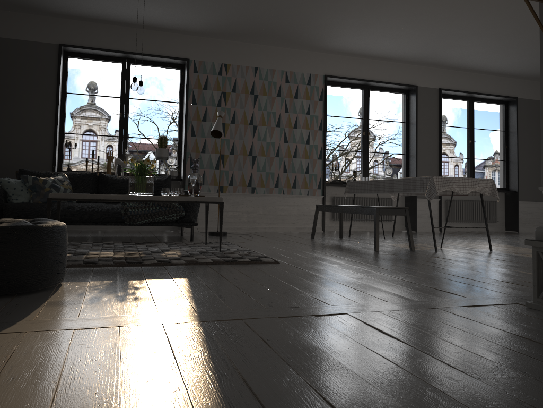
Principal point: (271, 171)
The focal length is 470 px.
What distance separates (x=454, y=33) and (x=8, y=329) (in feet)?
22.4

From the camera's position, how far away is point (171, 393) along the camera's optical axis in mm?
1162

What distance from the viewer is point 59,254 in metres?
2.45

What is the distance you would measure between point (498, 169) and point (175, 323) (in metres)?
51.8

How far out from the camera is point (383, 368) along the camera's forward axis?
1.37m

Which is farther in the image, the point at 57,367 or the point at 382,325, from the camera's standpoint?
the point at 382,325

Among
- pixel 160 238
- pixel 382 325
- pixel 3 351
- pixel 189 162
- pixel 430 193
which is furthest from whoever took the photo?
pixel 189 162

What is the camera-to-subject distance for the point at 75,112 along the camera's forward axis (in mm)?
35473

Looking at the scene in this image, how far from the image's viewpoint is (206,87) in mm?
7255

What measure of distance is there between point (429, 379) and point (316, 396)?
1.13 ft

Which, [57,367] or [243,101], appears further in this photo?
[243,101]

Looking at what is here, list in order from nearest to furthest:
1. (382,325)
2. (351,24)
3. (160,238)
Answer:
(382,325) < (160,238) < (351,24)

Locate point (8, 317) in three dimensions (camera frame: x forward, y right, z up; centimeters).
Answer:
(186, -104, -57)

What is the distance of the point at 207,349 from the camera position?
152 centimetres

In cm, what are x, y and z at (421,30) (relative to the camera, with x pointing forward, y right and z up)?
(677, 217, 204)

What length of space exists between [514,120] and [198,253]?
765 cm

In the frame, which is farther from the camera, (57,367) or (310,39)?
(310,39)

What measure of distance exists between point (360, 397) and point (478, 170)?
1980 inches

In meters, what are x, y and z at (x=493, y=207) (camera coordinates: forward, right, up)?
(9.15, 4.33, -0.69)

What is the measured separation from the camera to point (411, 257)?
168 inches

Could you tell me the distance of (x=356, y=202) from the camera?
321 inches

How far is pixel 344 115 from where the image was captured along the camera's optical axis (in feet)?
140

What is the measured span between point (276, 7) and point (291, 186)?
9.27ft
